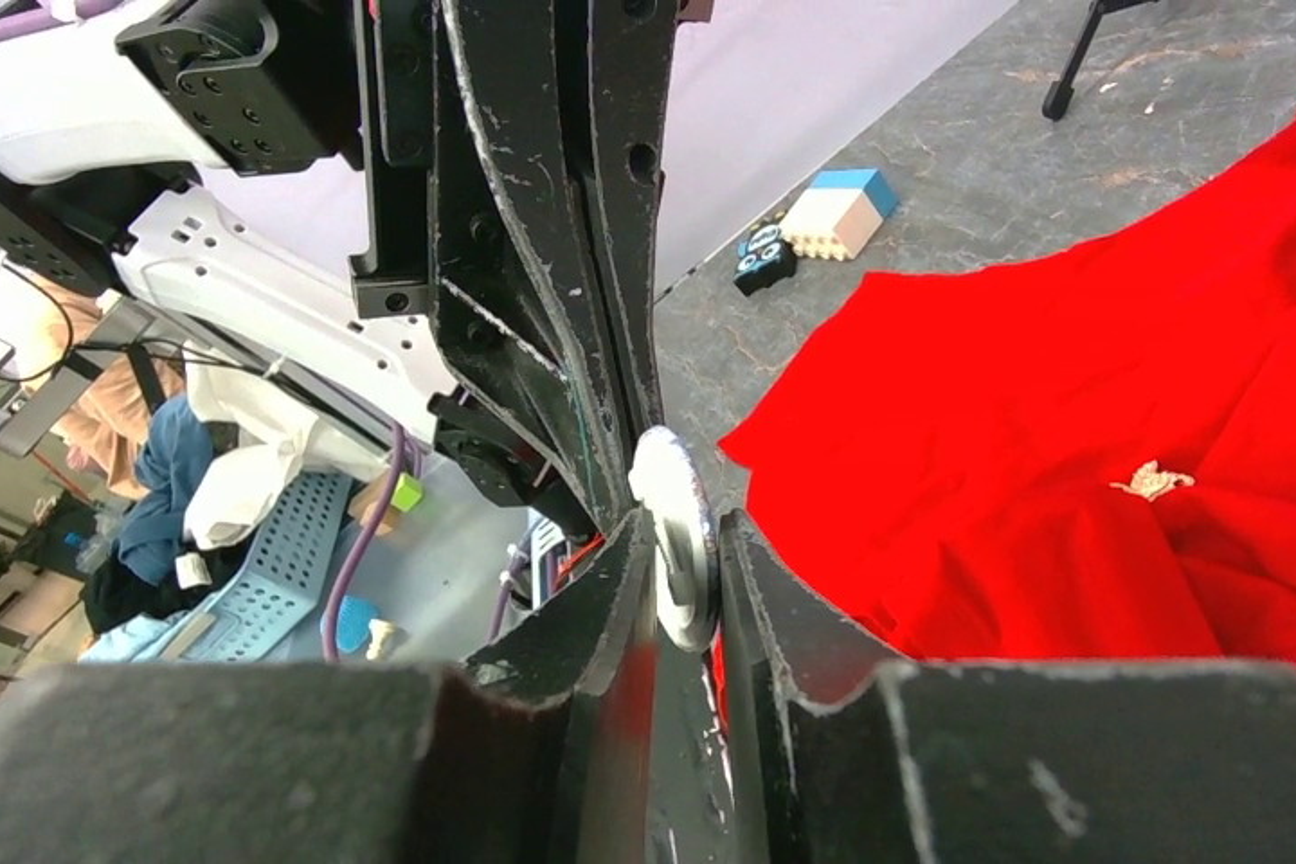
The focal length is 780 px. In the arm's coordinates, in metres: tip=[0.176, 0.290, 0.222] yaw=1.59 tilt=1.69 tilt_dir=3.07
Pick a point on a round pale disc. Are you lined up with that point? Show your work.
Round pale disc: pixel (672, 513)
Going straight down, the gripper lands at: (688, 522)
Offset right in the image ≈ 0.002 m
Offset up in the image ≈ -0.005 m
Image right, in the arm's axes = (cos(yaw), sin(yaw)) = (cos(1.59), sin(1.59)) = (-0.019, 1.000)
Image up, in the arm's axes = (-sin(yaw), cos(yaw)) = (-1.000, -0.019)
Move = offset right · image right + offset up · image up = 0.002 · (-0.019, 1.000) + (-0.005) · (-1.000, -0.019) = (0.005, 0.002) m
Target = tip + move = (0.176, 0.290) + (0.005, 0.002) = (0.181, 0.292) m
Length of the move = √(0.005² + 0.002²) = 0.005 m
Lined up (within 0.02 m)? 0.005 < 0.02, so yes
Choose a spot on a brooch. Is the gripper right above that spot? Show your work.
Brooch: pixel (1156, 481)
Going straight down, the gripper lands at: (688, 522)
Offset right in the image ≈ 0.083 m
Offset up in the image ≈ 0.111 m
Image right, in the arm's axes = (cos(yaw), sin(yaw)) = (cos(1.59), sin(1.59)) = (-0.019, 1.000)
Image up, in the arm's axes = (-sin(yaw), cos(yaw)) = (-1.000, -0.019)
Move = offset right · image right + offset up · image up = 0.083 · (-0.019, 1.000) + 0.111 · (-1.000, -0.019) = (-0.113, 0.081) m
Target = tip + move = (0.176, 0.290) + (-0.113, 0.081) = (0.063, 0.371) m
Length of the move = √((-0.113)² + 0.081²) = 0.139 m
Lined up (within 0.02 m)? 0.139 ≥ 0.02, so no
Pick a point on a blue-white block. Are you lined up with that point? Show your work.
Blue-white block: pixel (841, 211)
Going straight down, the gripper lands at: (688, 522)
Offset right in the image ≈ 0.000 m
Offset up in the image ≈ 0.413 m
Image right, in the arm's axes = (cos(yaw), sin(yaw)) = (cos(1.59), sin(1.59)) = (-0.019, 1.000)
Image up, in the arm's axes = (-sin(yaw), cos(yaw)) = (-1.000, -0.019)
Move = offset right · image right + offset up · image up = 0.000 · (-0.019, 1.000) + 0.413 · (-1.000, -0.019) = (-0.413, -0.008) m
Target = tip + move = (0.176, 0.290) + (-0.413, -0.008) = (-0.237, 0.282) m
Length of the move = √((-0.413)² + (-0.008)²) = 0.413 m
Lined up (within 0.02 m)? 0.413 ≥ 0.02, so no
